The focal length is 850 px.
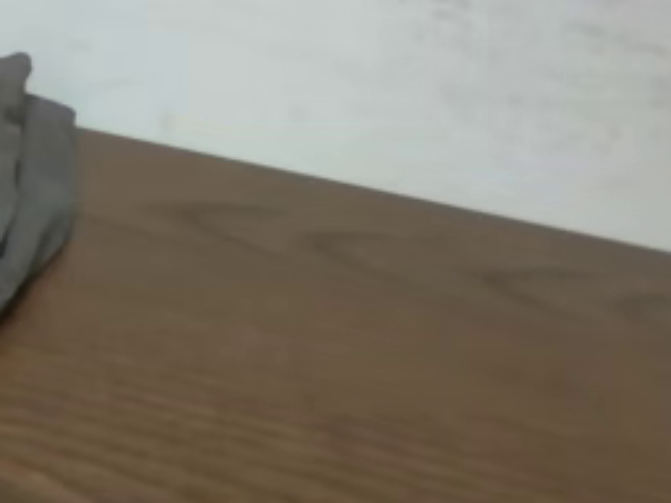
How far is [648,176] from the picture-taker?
0.63 m

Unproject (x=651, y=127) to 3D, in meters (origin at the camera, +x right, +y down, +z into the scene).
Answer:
(0.213, -0.084, 0.613)

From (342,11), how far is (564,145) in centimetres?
18.3

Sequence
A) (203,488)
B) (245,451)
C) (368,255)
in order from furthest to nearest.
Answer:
(368,255) > (245,451) > (203,488)

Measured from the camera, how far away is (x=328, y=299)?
47.9cm

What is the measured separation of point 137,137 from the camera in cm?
59.7

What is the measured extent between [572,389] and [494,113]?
0.706 feet

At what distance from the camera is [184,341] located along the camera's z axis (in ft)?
1.34

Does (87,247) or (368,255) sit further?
(368,255)

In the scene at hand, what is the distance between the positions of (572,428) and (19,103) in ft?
1.19

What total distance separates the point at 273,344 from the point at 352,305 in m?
0.07

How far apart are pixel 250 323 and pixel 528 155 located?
0.27m

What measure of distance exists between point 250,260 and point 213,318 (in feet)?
0.23

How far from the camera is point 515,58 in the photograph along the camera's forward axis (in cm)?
58.3

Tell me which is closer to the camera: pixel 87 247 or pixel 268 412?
pixel 268 412

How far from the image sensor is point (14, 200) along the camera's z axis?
433 mm

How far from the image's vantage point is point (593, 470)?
1.346ft

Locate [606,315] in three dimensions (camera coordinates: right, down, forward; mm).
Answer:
(167, 41, 552)

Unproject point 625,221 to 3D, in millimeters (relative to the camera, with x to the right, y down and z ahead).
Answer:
(208, -21, 649)

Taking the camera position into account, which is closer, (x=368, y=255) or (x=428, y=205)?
(x=368, y=255)

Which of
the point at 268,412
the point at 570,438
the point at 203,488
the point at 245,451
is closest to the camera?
the point at 203,488

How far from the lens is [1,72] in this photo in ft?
1.68

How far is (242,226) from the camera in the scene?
528 millimetres
